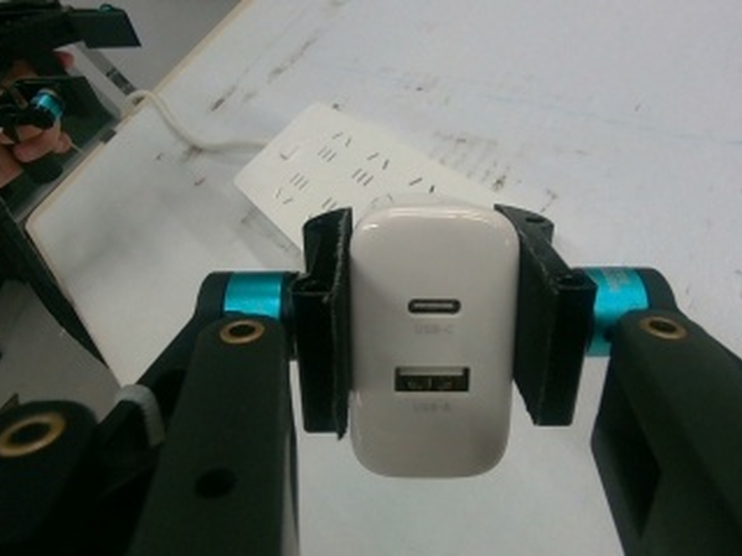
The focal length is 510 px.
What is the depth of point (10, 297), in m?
2.171
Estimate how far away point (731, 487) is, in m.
0.048
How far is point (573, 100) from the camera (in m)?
0.294
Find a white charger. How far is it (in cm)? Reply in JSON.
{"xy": [434, 251], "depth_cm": 9.1}
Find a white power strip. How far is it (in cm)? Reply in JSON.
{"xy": [332, 165], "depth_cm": 31.5}
